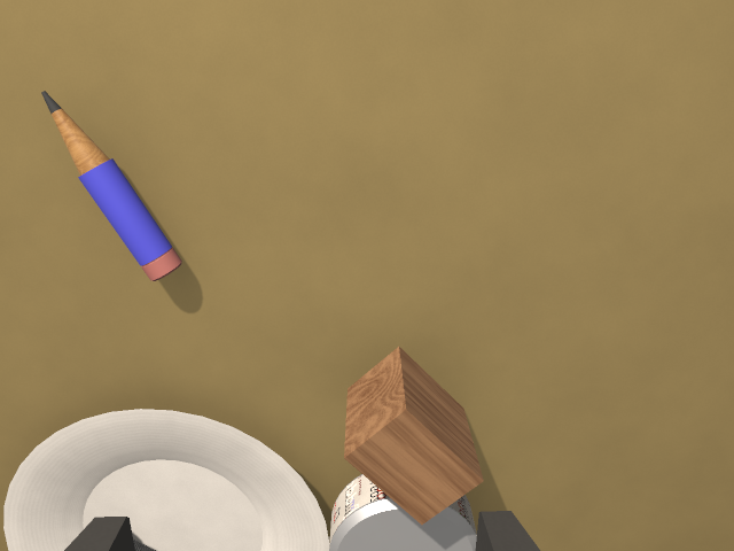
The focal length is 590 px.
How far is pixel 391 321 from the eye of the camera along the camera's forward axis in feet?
1.033

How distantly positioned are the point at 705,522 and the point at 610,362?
0.134 metres

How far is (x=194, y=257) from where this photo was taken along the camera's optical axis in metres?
0.301

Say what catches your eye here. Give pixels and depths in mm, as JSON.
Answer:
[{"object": "block", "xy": [410, 437], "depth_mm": 270}, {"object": "marker", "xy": [116, 199], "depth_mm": 273}, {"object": "plate", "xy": [162, 487], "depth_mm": 349}, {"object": "can", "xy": [392, 527], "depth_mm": 320}]

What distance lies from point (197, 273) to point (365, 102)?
0.121 metres

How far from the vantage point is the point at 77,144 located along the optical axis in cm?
26.6

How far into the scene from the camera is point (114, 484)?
0.348 metres

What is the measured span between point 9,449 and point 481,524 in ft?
1.034

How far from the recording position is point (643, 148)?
0.927ft

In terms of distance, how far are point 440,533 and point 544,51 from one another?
0.249 m

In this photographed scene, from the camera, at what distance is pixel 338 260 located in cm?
30.2

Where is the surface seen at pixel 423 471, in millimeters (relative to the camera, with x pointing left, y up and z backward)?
(-26, -91, -277)

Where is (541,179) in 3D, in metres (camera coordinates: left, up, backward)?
(-0.085, 0.046, -0.288)

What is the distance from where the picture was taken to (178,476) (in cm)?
34.6

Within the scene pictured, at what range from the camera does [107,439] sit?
327mm
